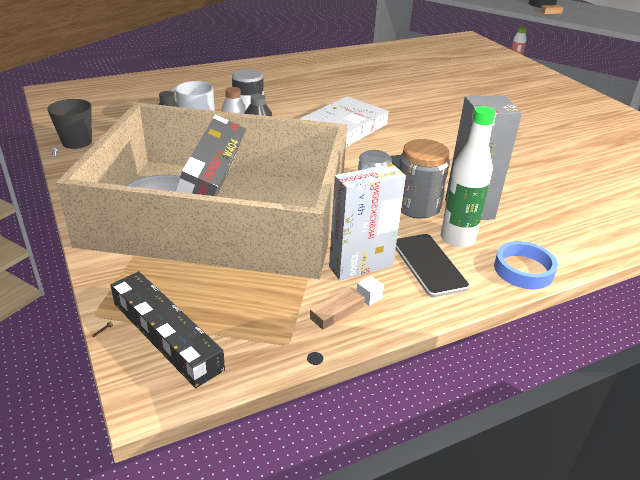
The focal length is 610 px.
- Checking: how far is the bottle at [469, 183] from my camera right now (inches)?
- 37.0 inches
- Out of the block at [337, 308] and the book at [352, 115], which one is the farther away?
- the book
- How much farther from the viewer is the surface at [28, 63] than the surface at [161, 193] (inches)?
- 111.7 inches
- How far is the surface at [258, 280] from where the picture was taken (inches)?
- 36.3 inches
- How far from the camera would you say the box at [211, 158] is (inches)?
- 36.8 inches
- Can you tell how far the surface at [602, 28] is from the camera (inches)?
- 70.5 inches
